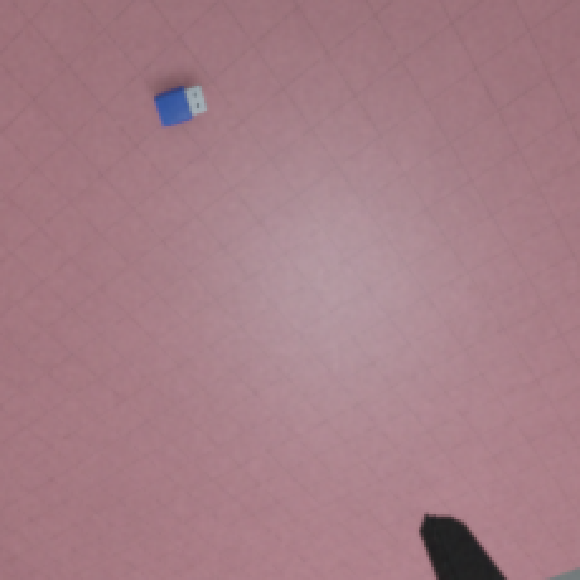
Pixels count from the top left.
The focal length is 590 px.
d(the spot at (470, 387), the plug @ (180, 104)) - 12 inches
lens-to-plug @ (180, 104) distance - 13 inches
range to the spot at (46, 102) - 13 inches
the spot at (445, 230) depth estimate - 16 inches
